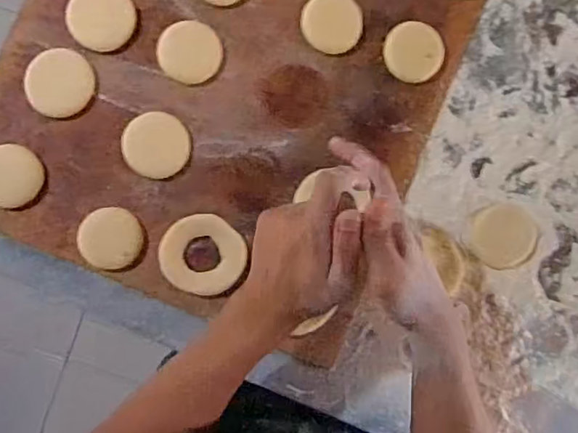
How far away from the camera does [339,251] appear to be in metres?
0.408

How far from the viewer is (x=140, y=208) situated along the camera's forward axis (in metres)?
0.573

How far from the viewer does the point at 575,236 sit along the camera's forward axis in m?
0.596

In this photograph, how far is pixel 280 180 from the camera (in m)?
0.585

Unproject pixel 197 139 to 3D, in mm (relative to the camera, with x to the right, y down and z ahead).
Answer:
(-93, -79, 581)

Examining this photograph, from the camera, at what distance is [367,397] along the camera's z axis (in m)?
0.572

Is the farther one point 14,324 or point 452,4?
point 14,324

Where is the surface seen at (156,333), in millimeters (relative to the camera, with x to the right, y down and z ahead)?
(-132, 117, 572)

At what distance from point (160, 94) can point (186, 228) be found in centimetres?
14.0

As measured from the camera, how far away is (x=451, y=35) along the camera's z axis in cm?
60.1

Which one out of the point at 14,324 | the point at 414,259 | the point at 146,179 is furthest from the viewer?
the point at 14,324

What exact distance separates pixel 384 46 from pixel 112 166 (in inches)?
12.00

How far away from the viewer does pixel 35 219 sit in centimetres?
56.8

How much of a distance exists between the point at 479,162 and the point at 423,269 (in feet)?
0.712

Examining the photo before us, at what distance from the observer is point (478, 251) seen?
59.1 centimetres

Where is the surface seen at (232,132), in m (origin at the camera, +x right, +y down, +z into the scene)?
(-0.057, -0.086, 0.585)

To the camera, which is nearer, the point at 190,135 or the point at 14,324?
the point at 190,135

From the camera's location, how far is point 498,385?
22.74 inches

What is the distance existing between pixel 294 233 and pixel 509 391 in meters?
0.316

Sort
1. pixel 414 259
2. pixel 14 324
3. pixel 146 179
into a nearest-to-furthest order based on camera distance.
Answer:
pixel 414 259
pixel 146 179
pixel 14 324

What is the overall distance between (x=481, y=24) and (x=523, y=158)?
14.9 cm

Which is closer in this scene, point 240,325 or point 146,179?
point 240,325

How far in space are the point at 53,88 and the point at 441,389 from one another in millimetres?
456
